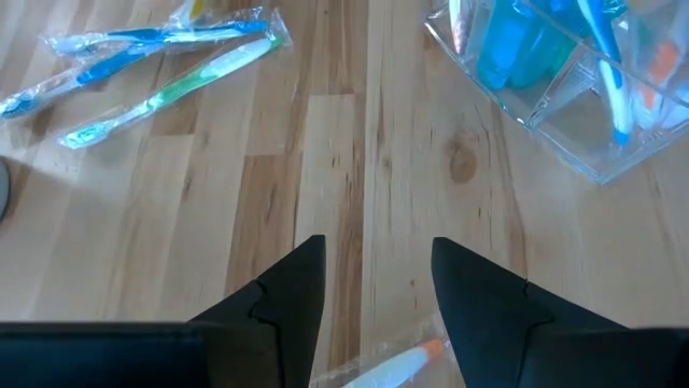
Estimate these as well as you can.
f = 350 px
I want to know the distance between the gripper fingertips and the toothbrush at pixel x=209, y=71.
approximately 0.241 metres
